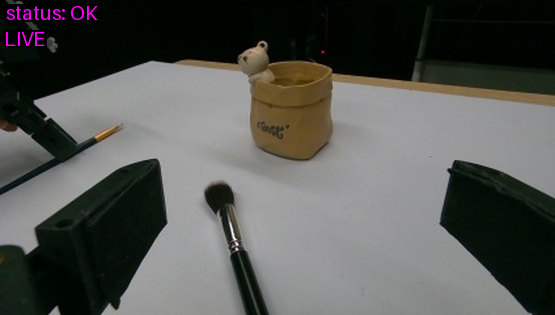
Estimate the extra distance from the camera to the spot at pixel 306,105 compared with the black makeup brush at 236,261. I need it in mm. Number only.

72

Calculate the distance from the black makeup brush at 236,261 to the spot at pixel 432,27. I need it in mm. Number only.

1640

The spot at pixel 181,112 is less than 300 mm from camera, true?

Nope.

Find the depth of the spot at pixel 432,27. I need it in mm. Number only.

1416

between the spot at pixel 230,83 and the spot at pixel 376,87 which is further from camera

spot at pixel 230,83

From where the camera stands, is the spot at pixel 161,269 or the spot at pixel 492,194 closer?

spot at pixel 492,194

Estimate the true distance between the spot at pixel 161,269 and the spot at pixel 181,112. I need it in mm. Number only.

274

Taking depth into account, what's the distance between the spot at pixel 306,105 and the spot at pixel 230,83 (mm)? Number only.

287

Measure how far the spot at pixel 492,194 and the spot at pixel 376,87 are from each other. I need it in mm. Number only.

392

